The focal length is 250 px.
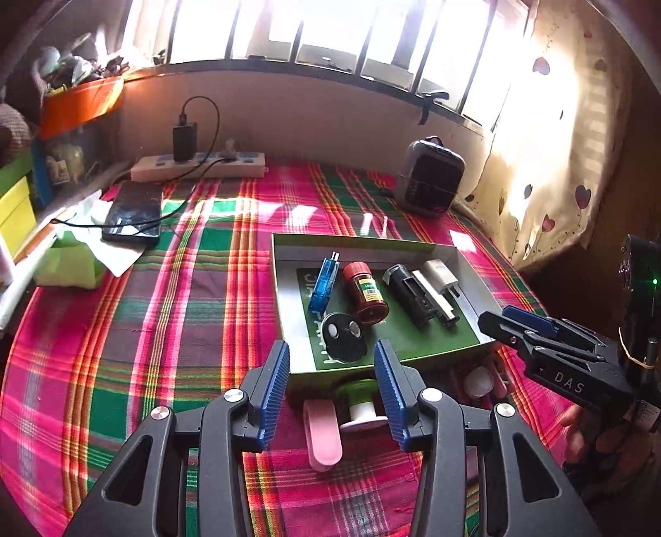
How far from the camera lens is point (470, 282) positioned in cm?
29.0

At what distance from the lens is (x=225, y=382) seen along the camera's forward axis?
0.534 ft

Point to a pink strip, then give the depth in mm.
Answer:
(322, 433), 135 mm

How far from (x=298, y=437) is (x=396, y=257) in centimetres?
22.5

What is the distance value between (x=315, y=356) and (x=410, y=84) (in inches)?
24.00

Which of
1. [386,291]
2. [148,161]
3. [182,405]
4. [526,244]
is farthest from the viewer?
[526,244]

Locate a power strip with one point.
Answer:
(244, 167)

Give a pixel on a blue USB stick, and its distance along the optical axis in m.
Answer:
[324,285], 0.224 m

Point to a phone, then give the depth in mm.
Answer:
(132, 211), 242 mm

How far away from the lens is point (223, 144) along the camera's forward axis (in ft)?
1.50

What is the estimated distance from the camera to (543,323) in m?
0.16

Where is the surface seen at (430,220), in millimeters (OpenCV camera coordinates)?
(191, -115, 447)

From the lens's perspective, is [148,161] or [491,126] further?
[491,126]

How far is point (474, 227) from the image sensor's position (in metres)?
0.49

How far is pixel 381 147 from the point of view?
0.53 m

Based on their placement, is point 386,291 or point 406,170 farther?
point 406,170

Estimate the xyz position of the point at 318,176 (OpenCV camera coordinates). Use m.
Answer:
(-0.022, -0.206, 0.470)

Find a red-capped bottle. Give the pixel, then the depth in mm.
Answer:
(367, 291), 217 mm

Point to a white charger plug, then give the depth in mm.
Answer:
(442,275), 281 mm

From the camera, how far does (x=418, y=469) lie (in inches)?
5.60

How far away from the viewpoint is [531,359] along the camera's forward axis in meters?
0.11

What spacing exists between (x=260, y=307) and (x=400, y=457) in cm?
17.0

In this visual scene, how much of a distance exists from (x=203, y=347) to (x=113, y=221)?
0.643ft
